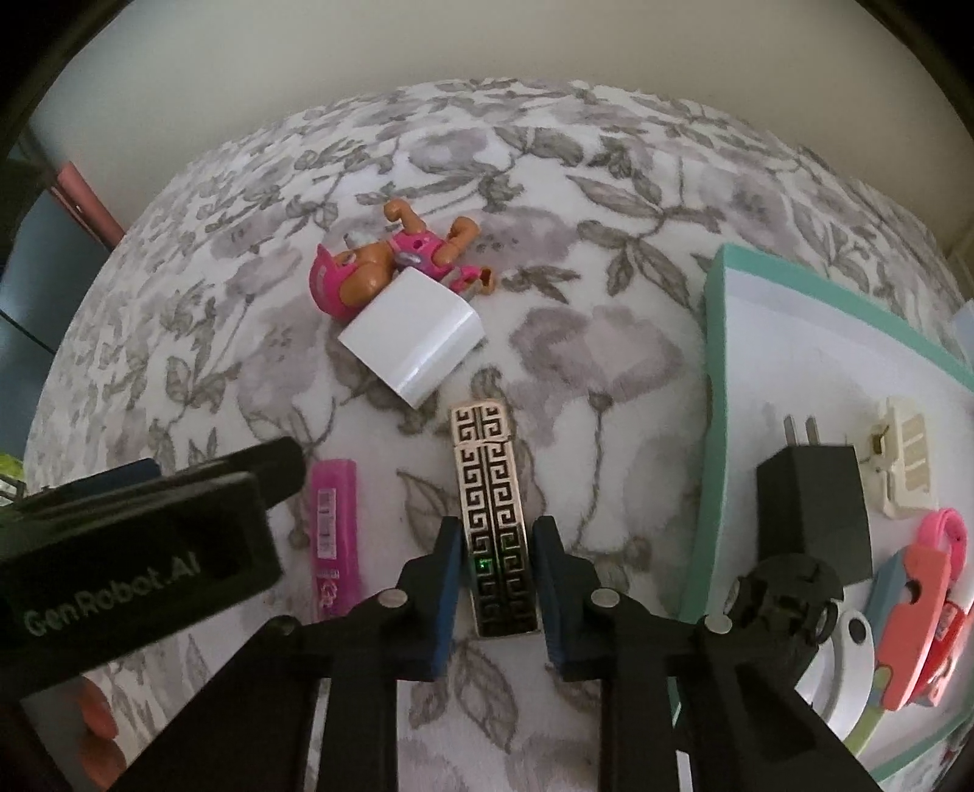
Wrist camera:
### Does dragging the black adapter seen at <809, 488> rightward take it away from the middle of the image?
Yes.

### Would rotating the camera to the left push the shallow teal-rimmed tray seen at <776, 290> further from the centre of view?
Yes.

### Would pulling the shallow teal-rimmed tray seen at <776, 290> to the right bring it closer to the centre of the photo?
No.

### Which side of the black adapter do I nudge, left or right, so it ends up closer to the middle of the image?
Right.

